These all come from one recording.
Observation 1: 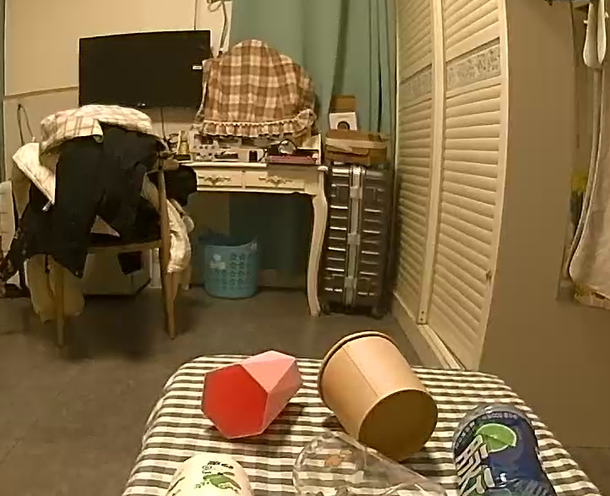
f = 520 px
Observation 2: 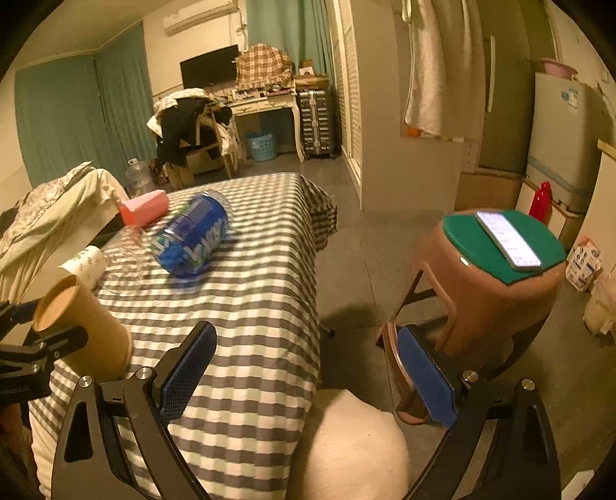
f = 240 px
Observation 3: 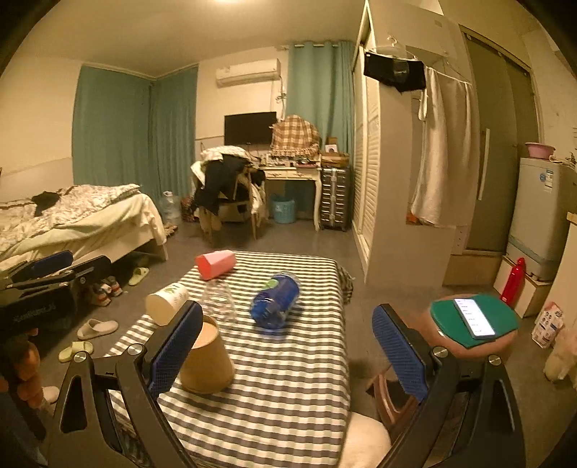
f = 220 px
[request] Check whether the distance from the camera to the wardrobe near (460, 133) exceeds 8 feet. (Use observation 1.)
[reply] no
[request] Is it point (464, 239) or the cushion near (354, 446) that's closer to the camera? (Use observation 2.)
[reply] the cushion near (354, 446)
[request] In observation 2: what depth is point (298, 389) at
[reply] 0.5 feet
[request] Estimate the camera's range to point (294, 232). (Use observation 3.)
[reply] 8.0 feet
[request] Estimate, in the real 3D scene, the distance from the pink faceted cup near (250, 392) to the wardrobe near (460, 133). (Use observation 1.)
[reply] 5.3 feet
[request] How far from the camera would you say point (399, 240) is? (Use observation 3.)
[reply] 4.2 feet
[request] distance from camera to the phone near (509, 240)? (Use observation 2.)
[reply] 1.0 feet
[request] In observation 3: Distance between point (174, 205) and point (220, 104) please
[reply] 5.1 feet
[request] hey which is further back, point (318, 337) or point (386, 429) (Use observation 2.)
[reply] point (318, 337)
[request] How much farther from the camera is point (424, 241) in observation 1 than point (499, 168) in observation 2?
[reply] 3.5 feet
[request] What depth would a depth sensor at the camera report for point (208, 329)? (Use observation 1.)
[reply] 7.2 feet
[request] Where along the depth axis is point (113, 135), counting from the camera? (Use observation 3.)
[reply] 7.2 feet
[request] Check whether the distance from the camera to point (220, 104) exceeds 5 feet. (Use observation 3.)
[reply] yes
